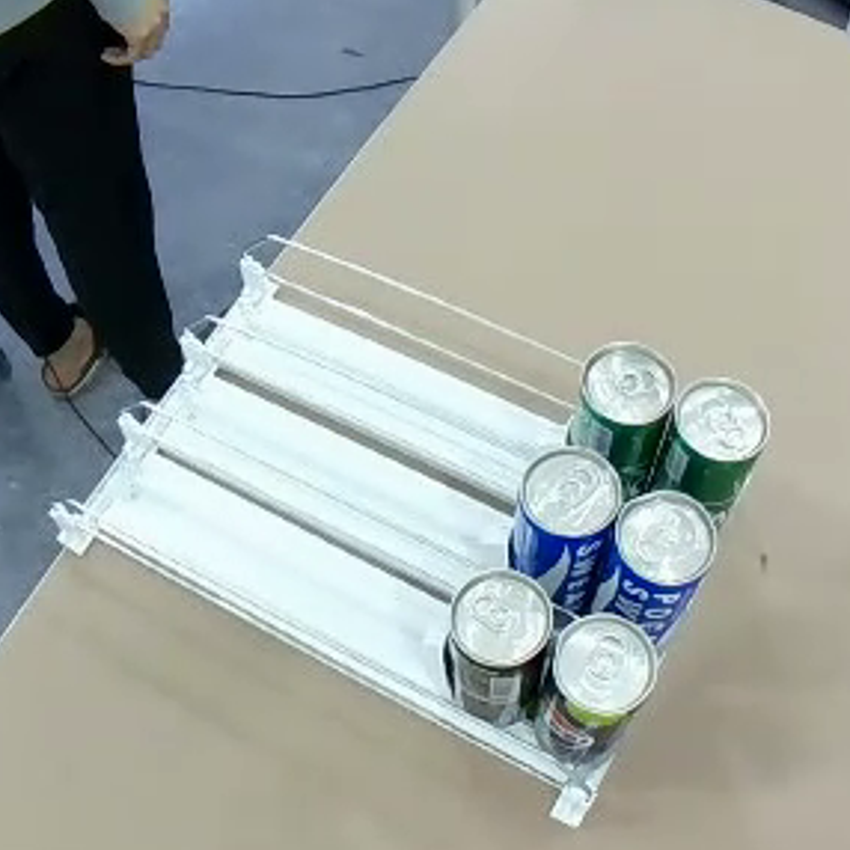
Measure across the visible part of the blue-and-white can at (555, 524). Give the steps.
Real size ~ 4.8 cm
Opposite edges: (518, 516), (610, 538)
Size in the image = sqrt((610 - 518)**2 + (538 - 516)**2) = 95 px
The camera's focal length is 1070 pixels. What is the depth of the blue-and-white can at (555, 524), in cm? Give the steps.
Depth = focal length * real size / size in the image = 1070 * 4.8 / 95 = 54.1 cm
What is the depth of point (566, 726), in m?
0.539
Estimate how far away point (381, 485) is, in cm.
68.9
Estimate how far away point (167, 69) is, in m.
2.142
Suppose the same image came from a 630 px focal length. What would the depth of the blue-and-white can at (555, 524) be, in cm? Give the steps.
Depth = focal length * real size / size in the image = 630 * 4.8 / 95 = 31.8 cm
